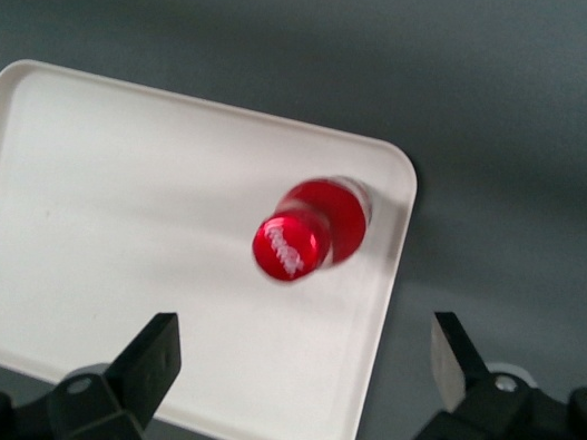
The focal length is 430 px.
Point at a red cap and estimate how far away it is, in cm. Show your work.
Location: (292, 242)
Opposite edges: (257, 260), (327, 225)
Size in pixels = √((327 − 257)² + (260 − 225)²) = 78 px
Real size ≈ 3.7 cm
Distance from the camera = focal length × real size ÷ size in pixels = 430 × 3.7 ÷ 78 = 20.4 cm
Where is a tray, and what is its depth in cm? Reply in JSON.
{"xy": [120, 195], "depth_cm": 37.5}
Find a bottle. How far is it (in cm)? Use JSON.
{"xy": [316, 227], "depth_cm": 20.5}
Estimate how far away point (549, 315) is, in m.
0.335
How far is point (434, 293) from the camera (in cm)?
34.5
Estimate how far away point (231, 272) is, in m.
0.364
